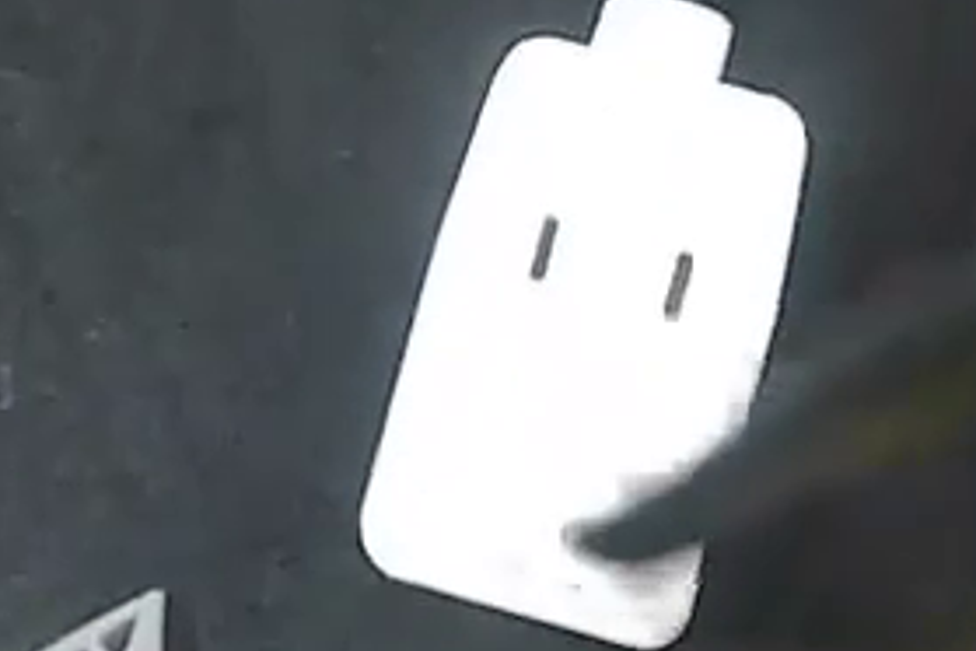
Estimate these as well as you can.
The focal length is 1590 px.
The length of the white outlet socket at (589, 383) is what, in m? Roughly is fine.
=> 0.05 m.
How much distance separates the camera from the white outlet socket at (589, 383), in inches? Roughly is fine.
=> 5 in.
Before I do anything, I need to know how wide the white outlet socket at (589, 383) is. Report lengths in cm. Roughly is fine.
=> 3 cm.
